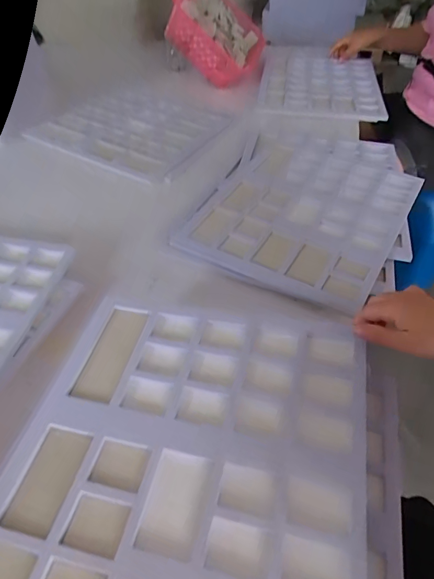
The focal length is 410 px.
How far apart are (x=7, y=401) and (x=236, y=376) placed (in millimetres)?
299

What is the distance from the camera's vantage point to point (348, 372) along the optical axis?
1.572 feet

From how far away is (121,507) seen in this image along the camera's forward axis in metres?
0.387

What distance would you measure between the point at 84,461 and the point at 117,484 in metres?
0.044

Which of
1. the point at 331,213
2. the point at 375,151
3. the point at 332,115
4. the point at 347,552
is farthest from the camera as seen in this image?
the point at 332,115

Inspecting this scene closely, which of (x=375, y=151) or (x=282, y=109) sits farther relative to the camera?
(x=282, y=109)

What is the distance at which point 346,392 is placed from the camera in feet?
1.527

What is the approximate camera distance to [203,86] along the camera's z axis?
4.136 ft

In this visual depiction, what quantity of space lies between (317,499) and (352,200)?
1.977ft

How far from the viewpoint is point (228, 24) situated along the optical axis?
4.341 ft

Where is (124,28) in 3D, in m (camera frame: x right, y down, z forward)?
(-0.284, -0.800, 1.264)

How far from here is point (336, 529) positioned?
367 mm

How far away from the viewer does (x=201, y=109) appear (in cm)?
111.6

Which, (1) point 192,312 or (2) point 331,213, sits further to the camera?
(2) point 331,213

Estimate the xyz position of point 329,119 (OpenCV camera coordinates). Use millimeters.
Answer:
(297, -449, 1091)

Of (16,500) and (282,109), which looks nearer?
(16,500)

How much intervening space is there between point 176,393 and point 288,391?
0.127 m

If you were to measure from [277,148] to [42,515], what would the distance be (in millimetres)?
835

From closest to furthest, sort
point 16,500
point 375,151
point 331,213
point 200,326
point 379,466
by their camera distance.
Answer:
1. point 16,500
2. point 379,466
3. point 200,326
4. point 331,213
5. point 375,151

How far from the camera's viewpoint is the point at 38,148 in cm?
100.7

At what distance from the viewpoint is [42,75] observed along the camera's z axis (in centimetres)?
116.0

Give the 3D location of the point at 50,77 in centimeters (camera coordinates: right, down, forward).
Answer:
(-47.2, -60.2, 117.4)

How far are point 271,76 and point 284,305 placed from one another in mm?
866
